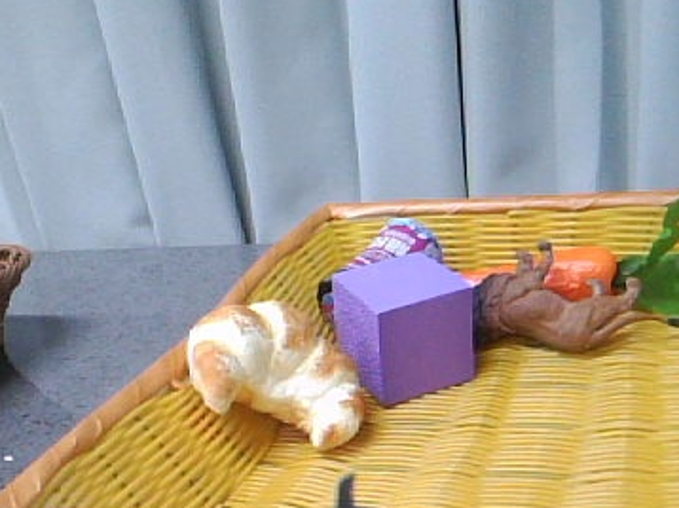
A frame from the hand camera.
Q: Which piece, right or left, would the small can at pixel (404, 235) land in if the picture were sliced top to bottom at a point between the croissant at pixel (262, 355) and the small can at pixel (404, 235)?
A: Right.
Q: Reading across the image the way English is read, which one comes later, the purple block at pixel (404, 308) or the croissant at pixel (262, 355)?
A: The purple block.
